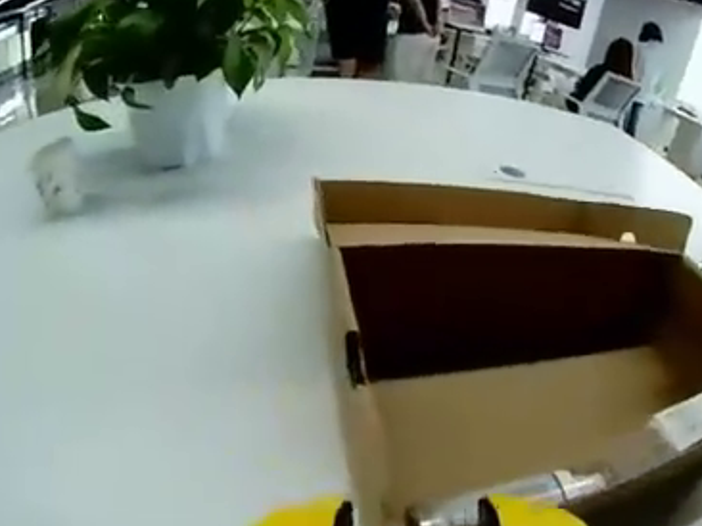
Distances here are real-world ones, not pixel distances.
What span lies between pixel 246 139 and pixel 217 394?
459 mm

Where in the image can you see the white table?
(60, 400)

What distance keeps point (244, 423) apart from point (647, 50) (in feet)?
12.839

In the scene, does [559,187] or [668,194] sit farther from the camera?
[668,194]

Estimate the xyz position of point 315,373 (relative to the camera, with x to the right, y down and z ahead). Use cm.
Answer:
(-2.4, 7.2, 26.1)

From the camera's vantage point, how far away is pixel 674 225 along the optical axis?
0.906 ft

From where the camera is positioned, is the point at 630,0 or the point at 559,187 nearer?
the point at 559,187

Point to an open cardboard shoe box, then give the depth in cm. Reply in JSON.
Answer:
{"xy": [538, 411], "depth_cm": 23.5}

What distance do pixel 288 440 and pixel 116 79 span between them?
17.63 inches

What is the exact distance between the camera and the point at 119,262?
1.142 feet

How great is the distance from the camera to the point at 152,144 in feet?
1.600

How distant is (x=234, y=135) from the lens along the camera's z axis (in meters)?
0.614

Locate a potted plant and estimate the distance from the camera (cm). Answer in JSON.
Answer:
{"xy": [175, 29], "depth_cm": 36.2}

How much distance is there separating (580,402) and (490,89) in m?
2.663

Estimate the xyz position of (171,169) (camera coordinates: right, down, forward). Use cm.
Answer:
(-24.7, -13.2, 50.9)

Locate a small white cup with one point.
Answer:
[56, 177]

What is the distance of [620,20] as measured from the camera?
4637mm

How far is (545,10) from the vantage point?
9.841ft

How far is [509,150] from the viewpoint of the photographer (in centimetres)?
65.2

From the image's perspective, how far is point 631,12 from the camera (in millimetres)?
4393

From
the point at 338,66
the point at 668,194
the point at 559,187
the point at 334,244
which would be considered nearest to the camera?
the point at 334,244
